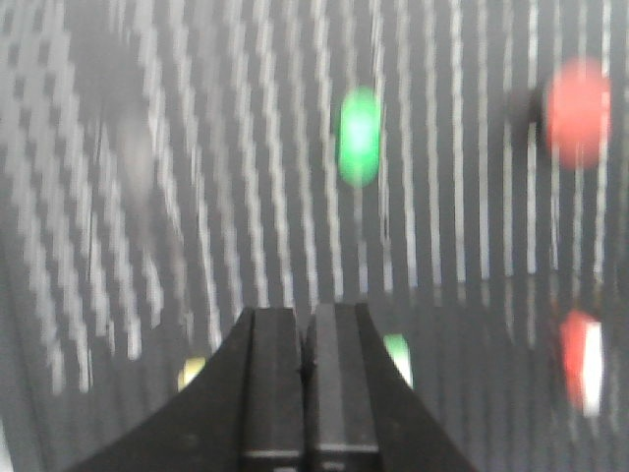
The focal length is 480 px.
Q1. Along whichever side is longest, how long is the smaller red button @ (x=579, y=112)?
A. 22.6 centimetres B. 6.5 centimetres C. 9.8 centimetres D. 14.9 centimetres
A1. B

Q2. Tell me how wide the green button @ (x=361, y=136) is.
A. 4.2 centimetres B. 2.4 centimetres C. 1.4 centimetres D. 7.4 centimetres
A2. B

Q3. What does the smaller red button @ (x=579, y=112) measure across?
A. 3.4 centimetres B. 5.7 centimetres C. 2.0 centimetres
A3. A

Q4. Before I go further, how long is the green button @ (x=361, y=136)?
A. 5.9 centimetres B. 1.5 centimetres C. 3.0 centimetres
A4. A

Q5. need distance the smaller red button @ (x=579, y=112) to the green button @ (x=361, y=136)
A. 26.6 centimetres B. 12.4 centimetres C. 5.8 centimetres D. 2.7 centimetres
A5. B

